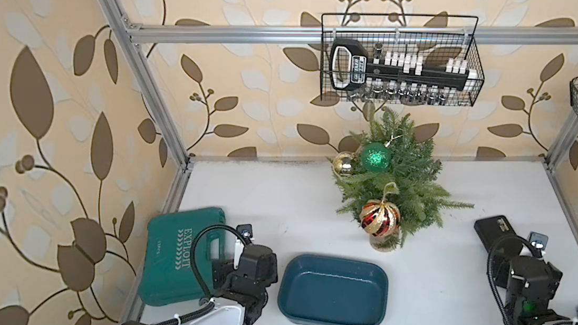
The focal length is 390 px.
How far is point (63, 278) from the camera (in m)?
0.761
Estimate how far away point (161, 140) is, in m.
1.169
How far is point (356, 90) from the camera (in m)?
0.895
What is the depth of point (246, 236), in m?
0.801
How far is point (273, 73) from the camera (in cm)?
103.8
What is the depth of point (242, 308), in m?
0.644
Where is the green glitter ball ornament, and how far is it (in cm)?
(376, 157), 71.8 cm
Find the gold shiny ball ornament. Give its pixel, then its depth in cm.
(344, 164), 79.8 cm
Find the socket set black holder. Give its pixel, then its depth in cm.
(350, 68), 86.8 cm
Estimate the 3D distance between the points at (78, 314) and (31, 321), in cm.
12.6
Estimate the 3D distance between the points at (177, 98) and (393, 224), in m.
0.757
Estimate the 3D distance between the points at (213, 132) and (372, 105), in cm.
49.8
